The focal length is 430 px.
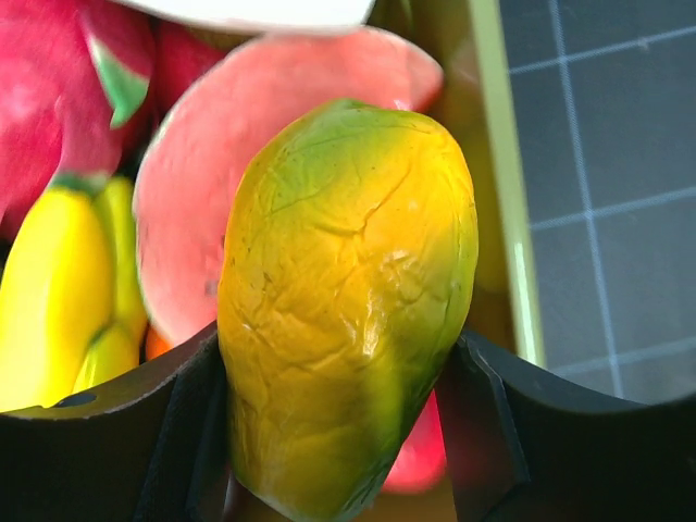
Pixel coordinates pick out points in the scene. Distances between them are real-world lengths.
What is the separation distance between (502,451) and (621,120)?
299 millimetres

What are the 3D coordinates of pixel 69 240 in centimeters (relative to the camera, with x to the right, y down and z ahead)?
(-9.5, -0.8, 14.3)

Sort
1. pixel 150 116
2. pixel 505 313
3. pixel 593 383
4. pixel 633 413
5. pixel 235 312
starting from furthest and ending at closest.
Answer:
pixel 593 383 > pixel 150 116 > pixel 505 313 > pixel 235 312 > pixel 633 413

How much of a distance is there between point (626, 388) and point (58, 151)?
37.0cm

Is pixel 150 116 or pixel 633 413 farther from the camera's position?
pixel 150 116

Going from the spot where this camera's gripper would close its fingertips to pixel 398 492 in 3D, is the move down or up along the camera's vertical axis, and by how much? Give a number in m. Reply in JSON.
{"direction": "down", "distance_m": 0.077}

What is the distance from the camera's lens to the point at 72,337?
14.6 cm

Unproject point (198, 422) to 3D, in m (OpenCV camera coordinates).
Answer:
(-0.031, 0.033, 0.089)

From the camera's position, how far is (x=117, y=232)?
159 millimetres

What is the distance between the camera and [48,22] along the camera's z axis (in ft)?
0.430

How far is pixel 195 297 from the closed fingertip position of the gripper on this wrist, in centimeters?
5.8

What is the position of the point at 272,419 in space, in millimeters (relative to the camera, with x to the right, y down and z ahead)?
(-17, 34, 93)

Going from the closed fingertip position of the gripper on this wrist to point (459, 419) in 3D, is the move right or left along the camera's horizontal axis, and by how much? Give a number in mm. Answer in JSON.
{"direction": "right", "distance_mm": 30}

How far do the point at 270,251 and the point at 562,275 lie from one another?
0.272 metres

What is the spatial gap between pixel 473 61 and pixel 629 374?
0.283m

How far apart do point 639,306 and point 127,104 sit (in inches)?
13.29

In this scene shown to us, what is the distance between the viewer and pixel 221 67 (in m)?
0.152

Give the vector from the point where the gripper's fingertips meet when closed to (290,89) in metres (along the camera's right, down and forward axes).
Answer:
(-0.018, -0.081, 0.004)

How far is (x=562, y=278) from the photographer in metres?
0.303

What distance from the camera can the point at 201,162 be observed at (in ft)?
0.518

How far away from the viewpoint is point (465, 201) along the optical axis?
0.099 meters

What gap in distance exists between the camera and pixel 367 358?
0.286 feet

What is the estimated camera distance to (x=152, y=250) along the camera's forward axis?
161 millimetres

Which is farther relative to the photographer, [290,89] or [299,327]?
[290,89]

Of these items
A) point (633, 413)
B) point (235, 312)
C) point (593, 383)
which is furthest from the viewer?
point (593, 383)

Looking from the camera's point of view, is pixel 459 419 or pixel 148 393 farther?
pixel 459 419
